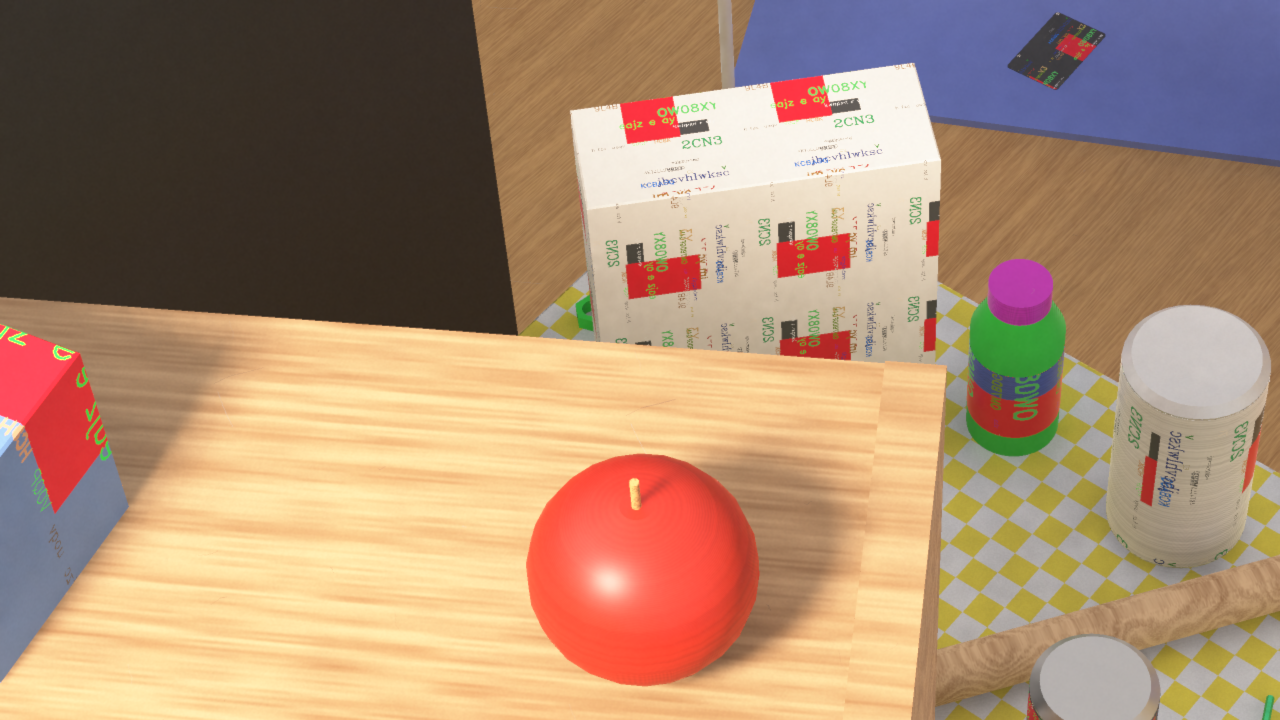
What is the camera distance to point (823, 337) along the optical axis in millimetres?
1391

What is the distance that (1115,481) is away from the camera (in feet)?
4.605

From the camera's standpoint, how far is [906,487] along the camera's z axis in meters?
0.833

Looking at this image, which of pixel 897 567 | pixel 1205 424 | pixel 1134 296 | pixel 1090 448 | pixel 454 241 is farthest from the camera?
pixel 1134 296

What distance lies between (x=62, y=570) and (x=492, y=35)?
2036 millimetres

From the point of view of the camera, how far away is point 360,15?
5.292 feet

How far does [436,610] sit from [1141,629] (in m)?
0.629

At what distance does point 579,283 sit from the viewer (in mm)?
1554

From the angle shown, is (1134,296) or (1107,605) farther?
(1134,296)

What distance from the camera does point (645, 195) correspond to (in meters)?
1.304

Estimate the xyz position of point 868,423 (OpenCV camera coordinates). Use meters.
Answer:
(0.064, 0.018, 0.849)

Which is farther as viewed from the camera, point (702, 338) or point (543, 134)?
point (543, 134)

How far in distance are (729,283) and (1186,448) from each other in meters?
0.217

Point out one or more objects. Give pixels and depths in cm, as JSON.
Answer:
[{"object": "bottle", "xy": [1015, 361], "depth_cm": 141.2}, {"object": "can", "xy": [1186, 435], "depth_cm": 133.8}]

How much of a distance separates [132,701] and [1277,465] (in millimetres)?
1779

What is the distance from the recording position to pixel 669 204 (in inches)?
51.44

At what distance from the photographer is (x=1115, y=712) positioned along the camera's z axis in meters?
1.217

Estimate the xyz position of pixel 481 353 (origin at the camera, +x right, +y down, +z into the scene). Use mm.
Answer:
(-46, -2, 873)
